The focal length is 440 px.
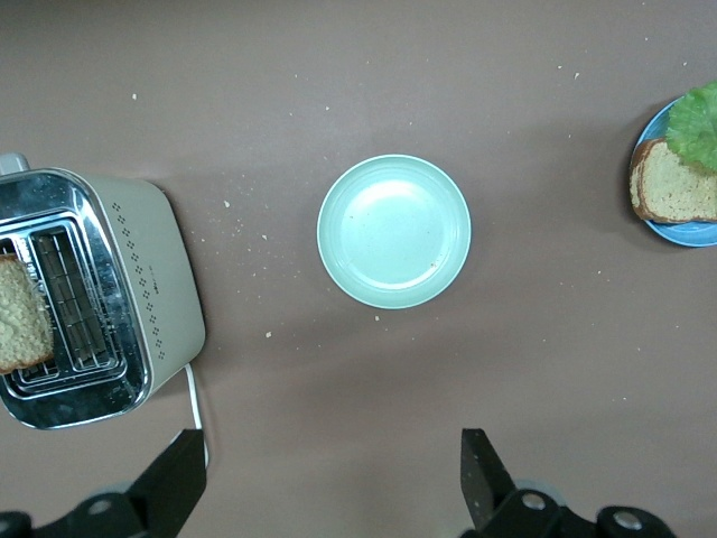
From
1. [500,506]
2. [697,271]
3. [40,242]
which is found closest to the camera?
[500,506]

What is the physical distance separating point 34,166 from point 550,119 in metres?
0.679

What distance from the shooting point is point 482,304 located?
0.597 metres

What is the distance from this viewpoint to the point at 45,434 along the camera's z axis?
618 millimetres

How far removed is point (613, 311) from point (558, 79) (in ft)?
1.054

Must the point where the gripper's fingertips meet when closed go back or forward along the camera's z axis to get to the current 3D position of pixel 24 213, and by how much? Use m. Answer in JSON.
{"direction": "forward", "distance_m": 0.230}

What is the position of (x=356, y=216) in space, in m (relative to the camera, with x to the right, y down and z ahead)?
(-0.007, -0.075, 0.572)

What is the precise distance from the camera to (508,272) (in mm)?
591

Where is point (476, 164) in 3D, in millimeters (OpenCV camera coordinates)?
(151, -144, 570)

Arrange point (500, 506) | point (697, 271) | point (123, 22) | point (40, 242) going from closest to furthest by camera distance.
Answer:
point (500, 506) < point (40, 242) < point (123, 22) < point (697, 271)

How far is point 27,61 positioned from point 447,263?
0.595m

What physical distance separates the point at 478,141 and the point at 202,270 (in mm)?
406

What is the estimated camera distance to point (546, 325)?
0.602 meters

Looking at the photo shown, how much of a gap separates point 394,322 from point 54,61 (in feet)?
1.813

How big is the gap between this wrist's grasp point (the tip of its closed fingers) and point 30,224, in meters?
0.390

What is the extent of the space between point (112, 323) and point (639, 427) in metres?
0.699

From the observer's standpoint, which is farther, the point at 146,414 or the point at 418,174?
the point at 146,414

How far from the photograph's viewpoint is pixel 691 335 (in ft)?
1.989

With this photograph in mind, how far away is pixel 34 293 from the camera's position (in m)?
0.410

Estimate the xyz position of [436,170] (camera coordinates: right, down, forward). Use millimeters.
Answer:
(94, -130, 548)

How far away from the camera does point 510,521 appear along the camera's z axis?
9.6 cm

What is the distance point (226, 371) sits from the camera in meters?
0.607

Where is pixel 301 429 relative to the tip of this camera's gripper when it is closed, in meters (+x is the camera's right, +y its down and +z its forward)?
(-0.076, 0.161, 0.456)

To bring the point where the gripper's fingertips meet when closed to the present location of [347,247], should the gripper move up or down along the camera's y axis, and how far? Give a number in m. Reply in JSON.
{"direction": "up", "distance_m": 0.098}

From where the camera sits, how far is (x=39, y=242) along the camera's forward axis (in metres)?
0.408

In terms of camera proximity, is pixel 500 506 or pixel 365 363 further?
pixel 365 363

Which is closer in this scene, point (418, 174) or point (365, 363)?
point (418, 174)
